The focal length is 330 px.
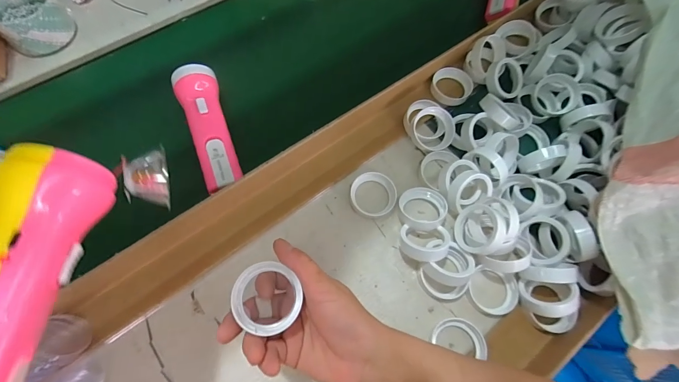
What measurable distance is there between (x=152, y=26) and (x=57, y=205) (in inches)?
16.82

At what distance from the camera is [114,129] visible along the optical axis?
1.354 ft

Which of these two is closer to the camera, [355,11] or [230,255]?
[230,255]

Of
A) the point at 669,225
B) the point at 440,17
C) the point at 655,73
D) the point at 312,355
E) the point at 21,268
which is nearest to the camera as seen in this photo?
the point at 21,268

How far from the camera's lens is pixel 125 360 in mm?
322

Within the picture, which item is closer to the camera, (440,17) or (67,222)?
(67,222)

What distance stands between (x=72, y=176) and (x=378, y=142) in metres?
0.319

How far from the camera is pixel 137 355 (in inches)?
12.81

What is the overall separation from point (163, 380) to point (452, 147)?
402 millimetres

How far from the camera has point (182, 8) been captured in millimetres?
512

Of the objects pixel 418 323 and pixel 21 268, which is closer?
pixel 21 268

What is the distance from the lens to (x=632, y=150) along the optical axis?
32.9cm

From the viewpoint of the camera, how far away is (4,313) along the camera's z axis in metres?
0.147

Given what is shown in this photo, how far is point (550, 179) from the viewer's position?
1.308 ft

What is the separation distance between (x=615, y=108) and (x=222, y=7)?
0.578 m

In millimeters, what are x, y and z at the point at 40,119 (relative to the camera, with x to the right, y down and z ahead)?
(-383, -91, 425)

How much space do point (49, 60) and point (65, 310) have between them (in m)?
0.350

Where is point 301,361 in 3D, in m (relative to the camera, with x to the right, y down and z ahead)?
(-0.030, 0.136, 0.266)

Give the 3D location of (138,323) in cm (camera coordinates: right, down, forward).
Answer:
(-20.3, 13.3, 33.5)

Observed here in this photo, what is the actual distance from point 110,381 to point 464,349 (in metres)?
0.349

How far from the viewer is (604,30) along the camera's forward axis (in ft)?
1.520

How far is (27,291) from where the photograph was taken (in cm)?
15.5

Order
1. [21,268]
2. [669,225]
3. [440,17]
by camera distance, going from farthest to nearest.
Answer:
[440,17] > [669,225] > [21,268]
